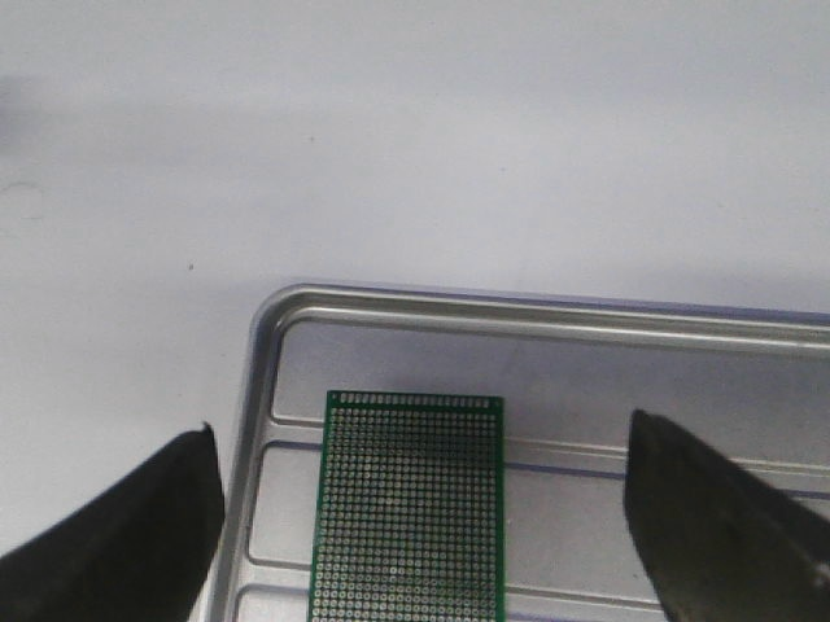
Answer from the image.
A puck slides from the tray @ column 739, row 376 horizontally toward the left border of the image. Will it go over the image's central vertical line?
yes
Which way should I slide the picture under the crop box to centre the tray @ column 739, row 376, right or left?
left
